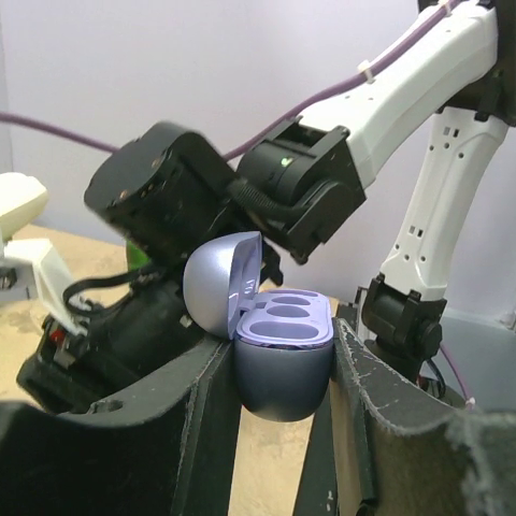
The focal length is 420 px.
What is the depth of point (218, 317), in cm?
11.0
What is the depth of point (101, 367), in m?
0.23
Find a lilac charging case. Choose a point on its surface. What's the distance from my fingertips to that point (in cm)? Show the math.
Where the fingertips would meet: pixel (286, 330), depth ≈ 14.8 cm
Lilac charging case: pixel (280, 328), depth ≈ 11.7 cm
Forward = object depth - fingertip depth = 11.7 - 14.8 = -3.1 cm
Right of the fingertips ≈ 0.0 cm
Down from the fingertips ≈ -0.6 cm
Total distance = √(forward² + right² + down²) = √((-3.1)² + 0.0² + (-0.6)²) = 3.2 cm
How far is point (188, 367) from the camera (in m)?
0.10
